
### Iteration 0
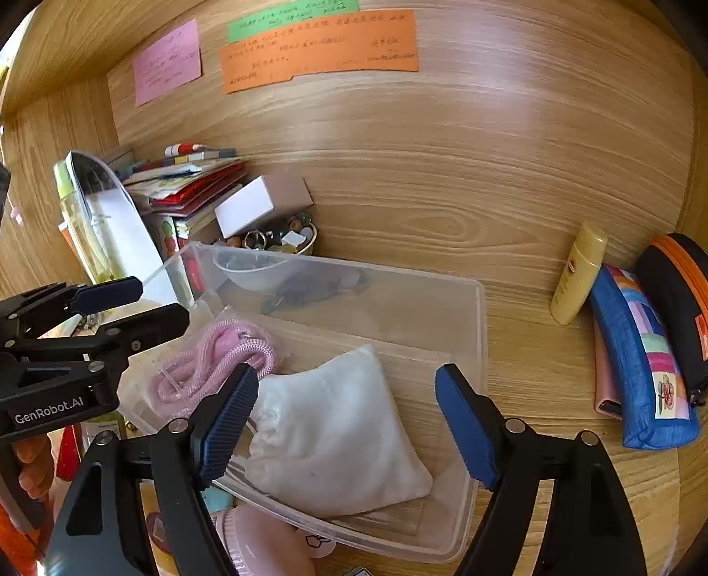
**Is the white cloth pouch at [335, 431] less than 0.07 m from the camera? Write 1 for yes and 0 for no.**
0


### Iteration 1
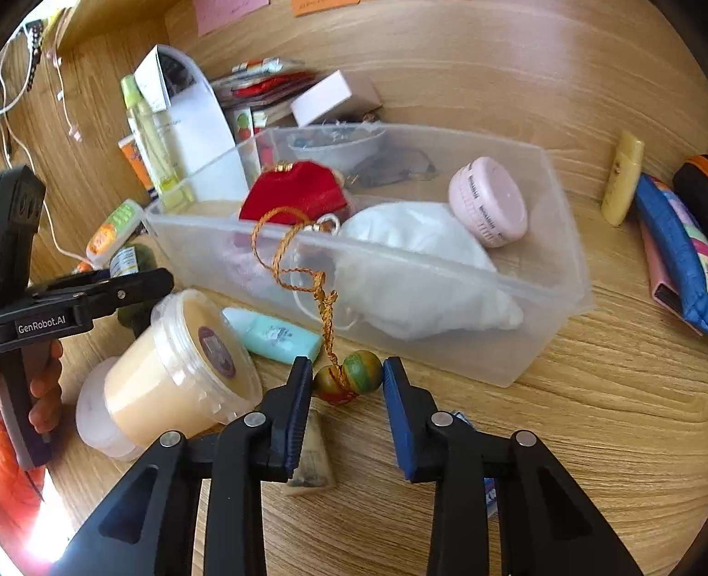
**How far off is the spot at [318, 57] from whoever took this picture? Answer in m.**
0.253

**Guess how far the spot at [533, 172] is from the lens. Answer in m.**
0.169

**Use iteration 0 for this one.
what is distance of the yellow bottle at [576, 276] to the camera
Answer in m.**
0.196

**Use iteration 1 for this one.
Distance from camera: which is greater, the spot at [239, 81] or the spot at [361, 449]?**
spot at [239, 81]

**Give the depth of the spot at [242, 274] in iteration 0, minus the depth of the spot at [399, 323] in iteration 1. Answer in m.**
0.119

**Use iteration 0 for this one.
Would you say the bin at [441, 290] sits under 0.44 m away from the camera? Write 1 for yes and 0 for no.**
1

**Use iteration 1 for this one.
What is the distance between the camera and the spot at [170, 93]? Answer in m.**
0.218

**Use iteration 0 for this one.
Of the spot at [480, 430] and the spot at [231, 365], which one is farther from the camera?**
spot at [231, 365]

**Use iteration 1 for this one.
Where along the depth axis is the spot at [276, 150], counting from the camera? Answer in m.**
0.261

